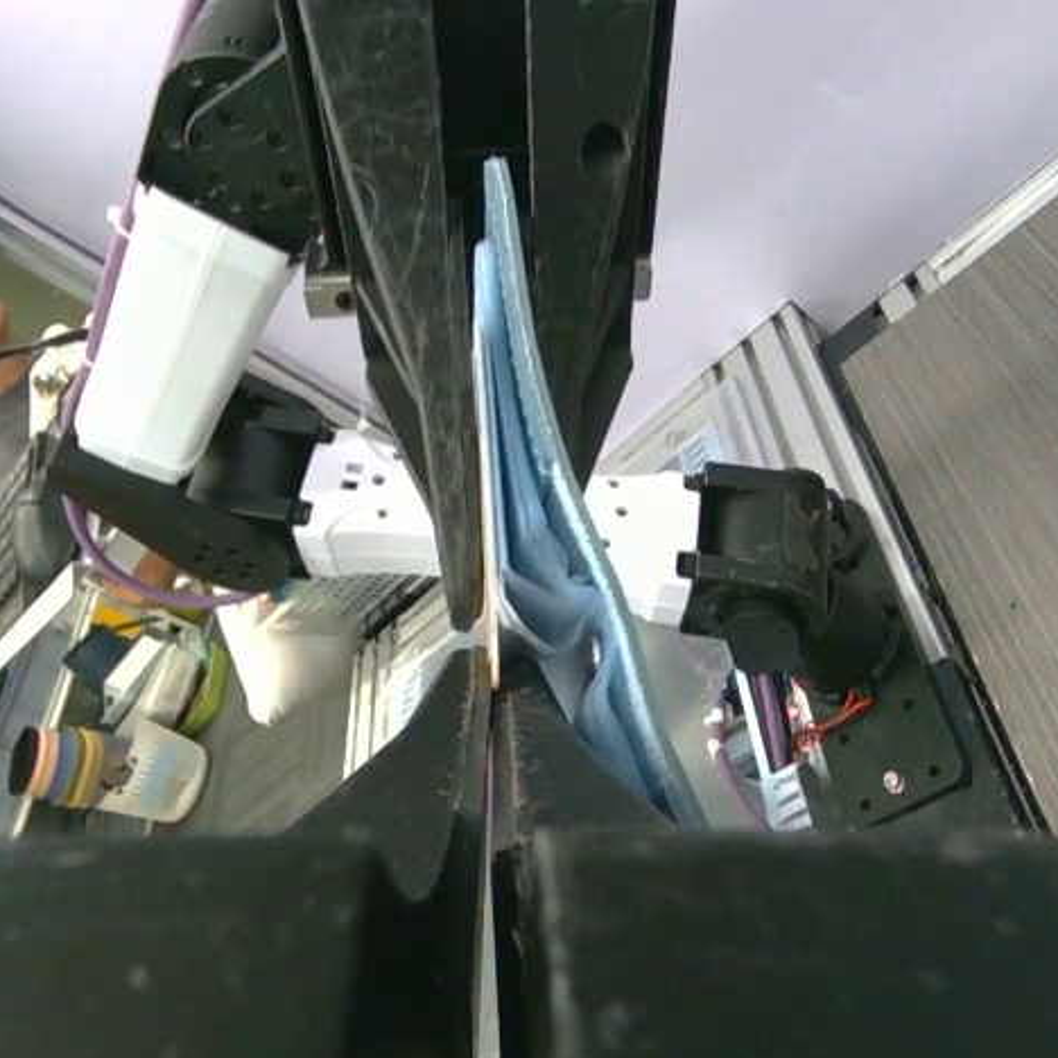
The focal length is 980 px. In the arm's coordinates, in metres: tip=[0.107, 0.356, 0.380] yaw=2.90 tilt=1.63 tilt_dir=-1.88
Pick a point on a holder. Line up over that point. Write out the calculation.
Holder: at (557, 564)
Where the gripper would land: right of the picture
Error right in the picture: about 0.019 m (measured in the arm's xy plane; from this camera angle, the point appears left of the landing spot)
Error up in the picture: about 0.008 m
Picture right, in the arm's axes = (cos(yaw), sin(yaw)) = (cos(2.90), sin(2.90)) = (-0.971, 0.239)
Picture up, in the arm's axes = (-sin(yaw), cos(yaw)) = (-0.239, -0.971)
Move = error right * picture right + error up * picture up = 0.019 * (-0.971, 0.239) + 0.008 * (-0.239, -0.971) = (-0.020, -0.003) m
Target = tip + move = (0.107, 0.356) + (-0.020, -0.003) = (0.087, 0.353) m
Length of the move = sqrt((-0.020)^2 + (-0.003)^2) = 0.02022 m
Lined up before the move (within 0.02 m)? 0.02022 >= 0.02, so no
